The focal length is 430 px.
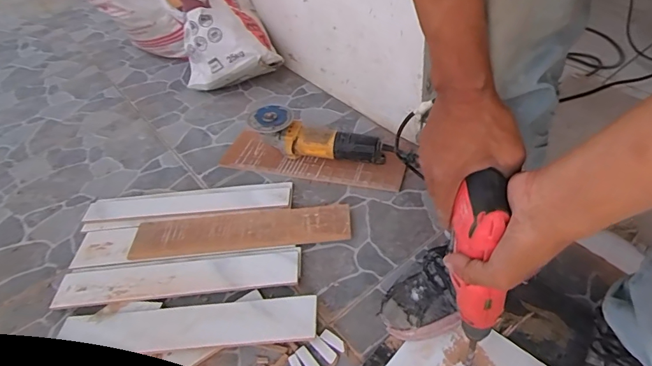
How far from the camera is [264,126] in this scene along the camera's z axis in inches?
34.64

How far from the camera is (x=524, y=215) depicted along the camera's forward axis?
12.92 inches

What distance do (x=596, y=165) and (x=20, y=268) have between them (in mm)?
928

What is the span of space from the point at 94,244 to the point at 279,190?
0.345m

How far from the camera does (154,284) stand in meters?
0.737

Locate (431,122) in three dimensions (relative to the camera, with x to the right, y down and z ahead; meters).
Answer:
(0.102, -0.059, 0.407)

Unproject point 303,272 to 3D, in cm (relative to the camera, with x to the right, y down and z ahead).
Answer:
(-3.5, 14.9, 72.5)

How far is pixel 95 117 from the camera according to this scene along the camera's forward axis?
1.177m

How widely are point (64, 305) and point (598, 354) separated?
0.782 m

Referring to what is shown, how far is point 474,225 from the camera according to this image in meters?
0.369

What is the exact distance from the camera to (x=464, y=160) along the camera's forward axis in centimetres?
37.1

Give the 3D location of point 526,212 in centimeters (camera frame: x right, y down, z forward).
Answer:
(15.7, 2.3, 32.7)

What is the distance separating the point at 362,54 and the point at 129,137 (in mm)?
600

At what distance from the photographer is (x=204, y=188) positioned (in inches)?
35.85

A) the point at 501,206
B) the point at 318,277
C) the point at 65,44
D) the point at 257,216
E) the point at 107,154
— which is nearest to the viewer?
the point at 501,206

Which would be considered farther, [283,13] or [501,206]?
[283,13]

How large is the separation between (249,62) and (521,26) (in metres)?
0.815

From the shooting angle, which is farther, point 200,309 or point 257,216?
point 257,216

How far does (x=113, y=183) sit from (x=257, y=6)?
600 millimetres

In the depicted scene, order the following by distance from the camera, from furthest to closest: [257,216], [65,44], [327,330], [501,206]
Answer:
[65,44]
[257,216]
[327,330]
[501,206]

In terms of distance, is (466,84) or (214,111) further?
(214,111)

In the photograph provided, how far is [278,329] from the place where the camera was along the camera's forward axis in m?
0.648

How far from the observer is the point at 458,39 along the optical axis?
0.338m
